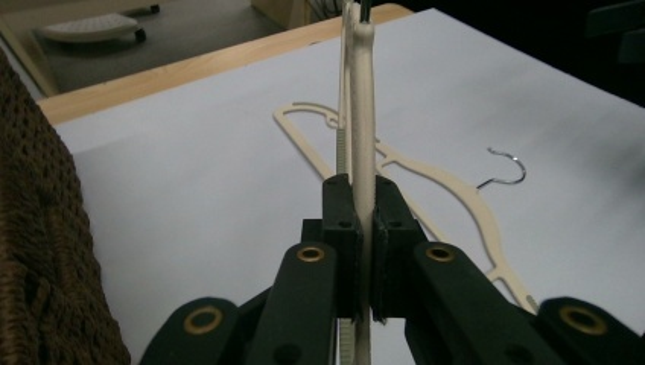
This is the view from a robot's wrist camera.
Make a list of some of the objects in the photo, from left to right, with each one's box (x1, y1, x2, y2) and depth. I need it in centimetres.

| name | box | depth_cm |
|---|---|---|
| brown woven basket | [0, 52, 129, 365] | 14.8 |
| white chair base | [41, 14, 146, 43] | 151.9 |

